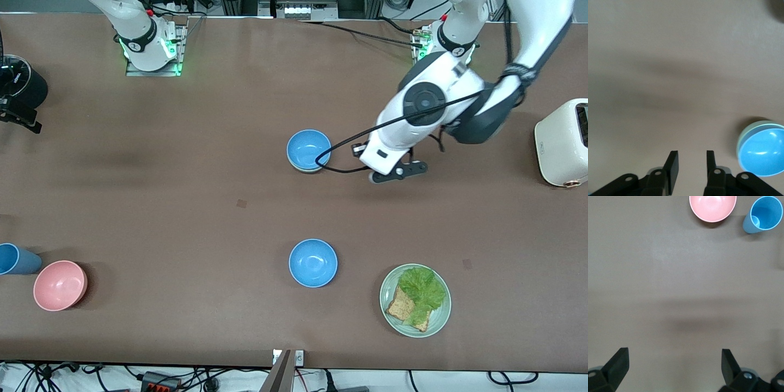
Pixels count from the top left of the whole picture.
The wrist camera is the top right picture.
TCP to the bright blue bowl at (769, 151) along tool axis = 21.7 cm
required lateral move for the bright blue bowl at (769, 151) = right
